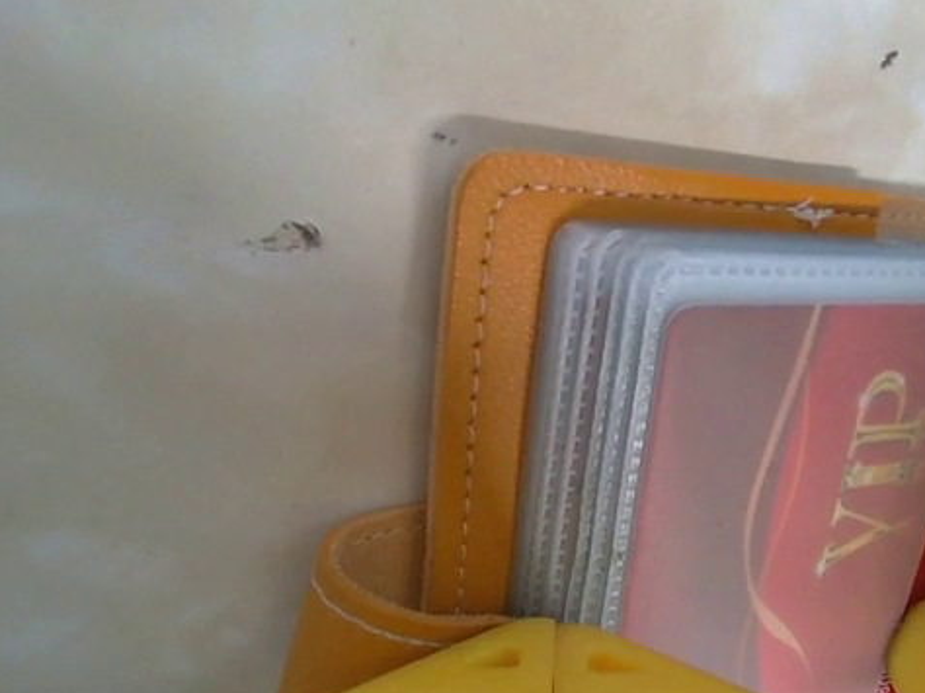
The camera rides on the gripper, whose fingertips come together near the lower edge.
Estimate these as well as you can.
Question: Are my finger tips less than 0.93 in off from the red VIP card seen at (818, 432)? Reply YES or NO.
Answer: NO.

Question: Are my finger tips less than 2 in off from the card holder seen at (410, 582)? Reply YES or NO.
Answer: YES.

